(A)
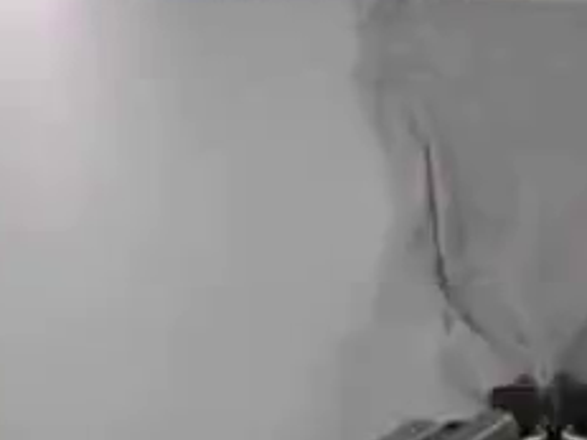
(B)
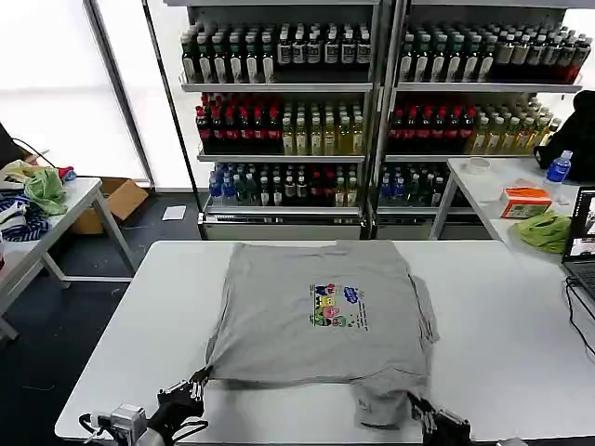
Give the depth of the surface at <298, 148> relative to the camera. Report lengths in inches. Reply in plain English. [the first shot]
17.5 inches from the camera.
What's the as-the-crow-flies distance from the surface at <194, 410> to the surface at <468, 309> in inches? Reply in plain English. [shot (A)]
About 4.3 inches, straight-line.
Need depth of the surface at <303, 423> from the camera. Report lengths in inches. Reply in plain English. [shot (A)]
Estimated at 11.5 inches.
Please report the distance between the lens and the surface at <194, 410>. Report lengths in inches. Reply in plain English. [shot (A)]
Around 11.8 inches.
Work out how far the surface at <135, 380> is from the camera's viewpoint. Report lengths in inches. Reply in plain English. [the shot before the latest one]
It's 12.4 inches away.
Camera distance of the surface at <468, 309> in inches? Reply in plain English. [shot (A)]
The surface at <468, 309> sits about 13.0 inches away.
